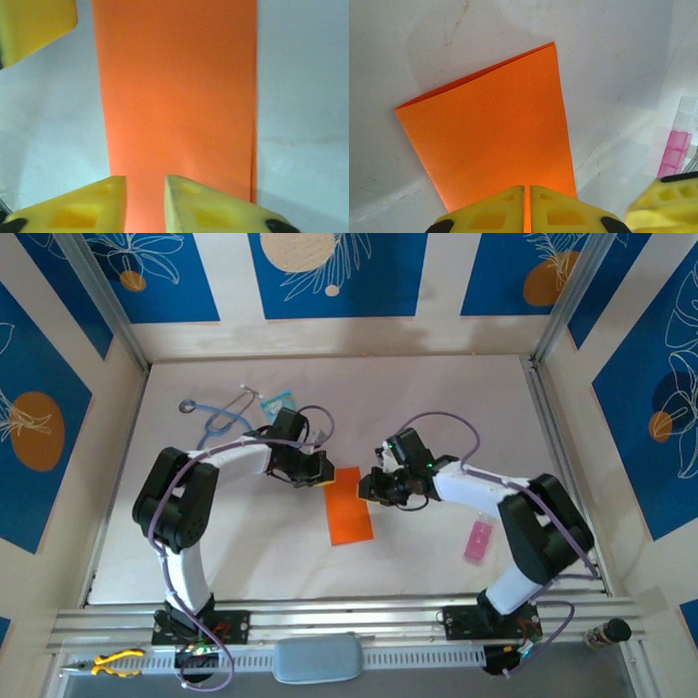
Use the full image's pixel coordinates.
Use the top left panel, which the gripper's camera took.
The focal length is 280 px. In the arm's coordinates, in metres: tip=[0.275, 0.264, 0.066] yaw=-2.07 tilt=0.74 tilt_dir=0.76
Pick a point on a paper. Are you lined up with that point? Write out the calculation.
Paper: pixel (172, 62)
Spot straight below the gripper: (221, 137)
Offset right in the picture ≈ -0.030 m
Offset up in the picture ≈ 0.034 m
Picture right, in the arm's axes = (cos(yaw), sin(yaw)) = (cos(-2.07), sin(-2.07)) = (-0.479, -0.878)
Picture up, in the arm's axes = (-sin(yaw), cos(yaw)) = (0.878, -0.479)
Move = offset right × picture right + offset up × picture up = -0.030 × (-0.479, -0.878) + 0.034 × (0.878, -0.479) = (0.044, 0.010) m
Goal = tip + move = (0.275, 0.264) + (0.044, 0.010) = (0.319, 0.274) m
Length of the move = √(0.044² + 0.010²) = 0.045 m
Lined up (within 0.02 m)? 0.045 ≥ 0.02, so no
